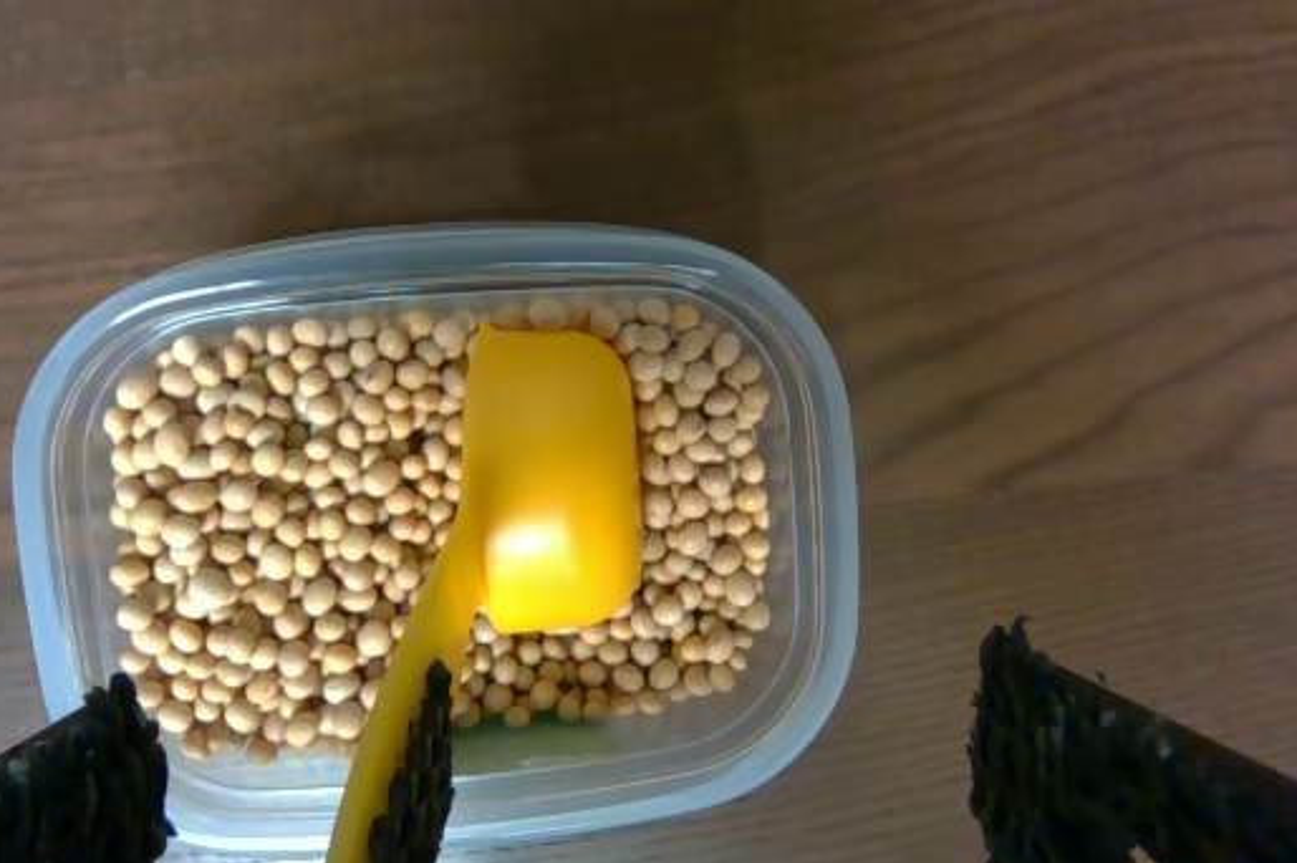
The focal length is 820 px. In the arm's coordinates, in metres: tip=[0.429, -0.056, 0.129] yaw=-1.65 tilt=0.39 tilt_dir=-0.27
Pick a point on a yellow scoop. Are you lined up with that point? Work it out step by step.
Yellow scoop: pixel (536, 563)
Where the gripper would land: (519, 615)
Offset right in the image ≈ 0.003 m
Offset up in the image ≈ 0.010 m
Image right, in the arm's axes = (cos(yaw), sin(yaw)) = (cos(-1.65), sin(-1.65)) = (-0.079, -0.997)
Image up, in the arm's axes = (-sin(yaw), cos(yaw)) = (0.997, -0.079)
Move = offset right × image right + offset up × image up = 0.003 × (-0.079, -0.997) + 0.010 × (0.997, -0.079) = (0.010, -0.004) m
New position = tip + move = (0.429, -0.056) + (0.010, -0.004) = (0.439, -0.060) m
Distance to move = √(0.010² + (-0.004)²) = 0.011 m
Lined up (within 0.02 m)? 0.011 < 0.02, so yes
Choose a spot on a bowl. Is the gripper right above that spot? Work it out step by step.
Bowl: pixel (553, 780)
Where the gripper would land: (519, 615)
Offset right in the image ≈ 0.008 m
Offset up in the image ≈ -0.036 m
Image right, in the arm's axes = (cos(yaw), sin(yaw)) = (cos(-1.65), sin(-1.65)) = (-0.079, -0.997)
Image up, in the arm's axes = (-sin(yaw), cos(yaw)) = (0.997, -0.079)
Move = offset right × image right + offset up × image up = 0.008 × (-0.079, -0.997) + (-0.036) × (0.997, -0.079) = (-0.037, -0.005) m
New position = tip + move = (0.429, -0.056) + (-0.037, -0.005) = (0.392, -0.061) m
Distance to move = √((-0.037)² + (-0.005)²) = 0.037 m
Lined up (within 0.02 m)? 0.037 ≥ 0.02, so no
